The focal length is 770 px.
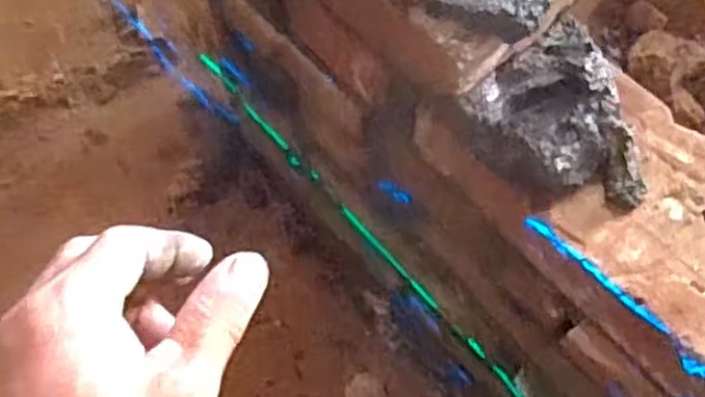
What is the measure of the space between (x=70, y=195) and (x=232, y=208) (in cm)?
16.1

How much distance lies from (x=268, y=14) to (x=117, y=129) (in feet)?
1.230

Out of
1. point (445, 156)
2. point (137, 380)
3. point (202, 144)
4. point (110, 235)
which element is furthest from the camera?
point (202, 144)

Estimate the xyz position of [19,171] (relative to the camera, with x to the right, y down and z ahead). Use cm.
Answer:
(-33.2, -3.2, 82.4)

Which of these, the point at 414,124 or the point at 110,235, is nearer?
the point at 110,235

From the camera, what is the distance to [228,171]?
2.696ft

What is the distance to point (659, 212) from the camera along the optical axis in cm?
39.2

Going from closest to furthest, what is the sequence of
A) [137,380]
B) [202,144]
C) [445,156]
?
[137,380] → [445,156] → [202,144]

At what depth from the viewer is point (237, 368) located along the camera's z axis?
2.342 ft

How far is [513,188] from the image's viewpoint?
40.1 centimetres

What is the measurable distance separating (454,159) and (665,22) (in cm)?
53.3

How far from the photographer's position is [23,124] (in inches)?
33.45

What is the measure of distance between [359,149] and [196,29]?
0.261 meters

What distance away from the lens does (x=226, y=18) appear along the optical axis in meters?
0.617

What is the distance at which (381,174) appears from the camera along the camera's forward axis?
0.552 meters

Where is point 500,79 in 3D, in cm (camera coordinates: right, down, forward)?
(8.4, -6.7, 42.1)

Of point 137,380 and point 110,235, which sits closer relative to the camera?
point 137,380

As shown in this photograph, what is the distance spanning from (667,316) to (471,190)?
0.129 m

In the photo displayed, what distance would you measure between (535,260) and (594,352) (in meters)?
0.068

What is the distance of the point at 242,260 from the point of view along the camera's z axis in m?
0.316

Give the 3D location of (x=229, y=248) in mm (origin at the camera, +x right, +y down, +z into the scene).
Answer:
(-114, 44, 773)

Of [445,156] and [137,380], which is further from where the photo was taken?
[445,156]

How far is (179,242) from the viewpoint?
13.21 inches
